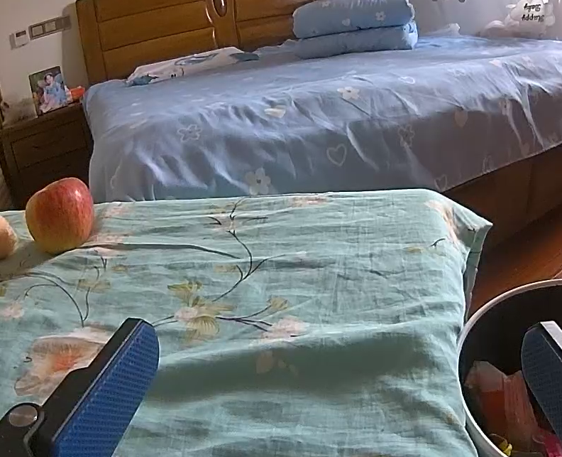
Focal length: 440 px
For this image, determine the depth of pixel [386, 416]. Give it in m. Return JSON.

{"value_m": 0.217}

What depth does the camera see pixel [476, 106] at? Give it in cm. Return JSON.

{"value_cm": 83.1}

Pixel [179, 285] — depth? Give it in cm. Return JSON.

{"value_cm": 38.3}

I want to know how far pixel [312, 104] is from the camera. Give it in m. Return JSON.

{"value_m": 0.749}

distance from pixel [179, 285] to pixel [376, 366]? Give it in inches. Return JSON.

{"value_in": 7.9}

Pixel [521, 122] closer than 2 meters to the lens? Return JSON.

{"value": true}

